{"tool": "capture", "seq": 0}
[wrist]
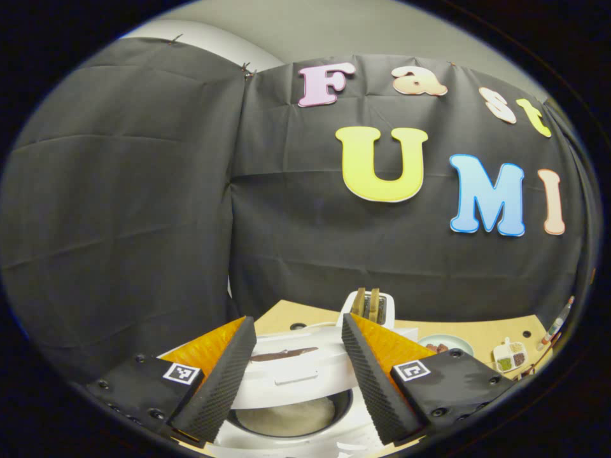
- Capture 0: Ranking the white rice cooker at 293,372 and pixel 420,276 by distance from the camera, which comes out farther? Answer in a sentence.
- Between the white rice cooker at 293,372 and pixel 420,276, the object deeper in the scene is pixel 420,276.
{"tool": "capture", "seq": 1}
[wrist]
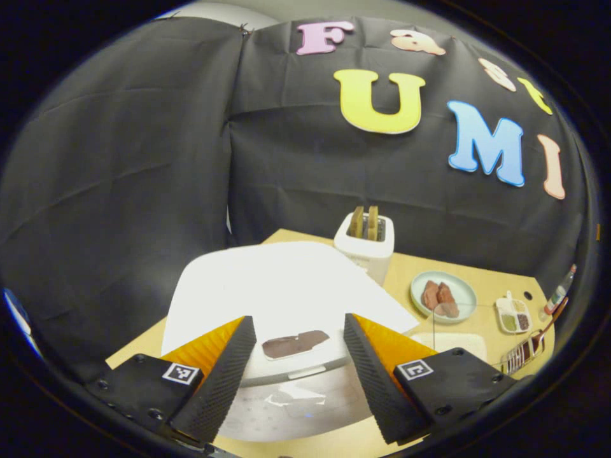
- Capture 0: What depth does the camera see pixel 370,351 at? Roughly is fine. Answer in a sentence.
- Pixel 370,351 lies at roughly 3 inches from the camera.
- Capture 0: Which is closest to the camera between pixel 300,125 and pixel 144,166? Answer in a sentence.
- Between pixel 144,166 and pixel 300,125, the nearer to the camera turns out to be pixel 144,166.
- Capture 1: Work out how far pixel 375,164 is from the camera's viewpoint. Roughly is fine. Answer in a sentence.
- The estimated depth of pixel 375,164 from the camera is 27 inches.
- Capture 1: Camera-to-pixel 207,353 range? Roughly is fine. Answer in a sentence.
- Along the camera's viewing axis, pixel 207,353 is 3 inches out.
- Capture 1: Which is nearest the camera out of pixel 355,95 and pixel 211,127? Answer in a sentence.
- Checking pixel 355,95 against pixel 211,127, the one with less depth is pixel 355,95.
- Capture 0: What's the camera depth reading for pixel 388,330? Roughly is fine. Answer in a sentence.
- Pixel 388,330 appears at a camera distance of 4 inches.
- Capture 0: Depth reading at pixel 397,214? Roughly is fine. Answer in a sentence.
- The camera's distance to pixel 397,214 comes out to 27 inches.
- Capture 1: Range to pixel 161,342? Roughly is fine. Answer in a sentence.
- The camera's distance to pixel 161,342 comes out to 12 inches.
